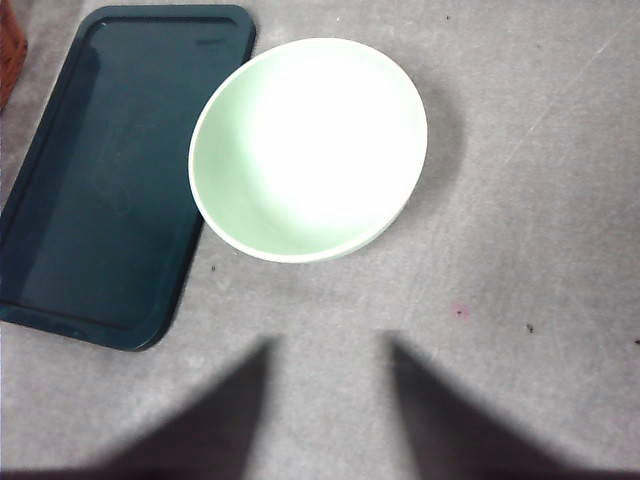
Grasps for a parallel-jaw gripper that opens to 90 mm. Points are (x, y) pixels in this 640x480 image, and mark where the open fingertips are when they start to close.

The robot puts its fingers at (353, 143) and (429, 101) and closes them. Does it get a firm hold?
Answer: Yes

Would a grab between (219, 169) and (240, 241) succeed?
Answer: No

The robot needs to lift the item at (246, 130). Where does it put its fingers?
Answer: [[190, 212], [269, 196]]

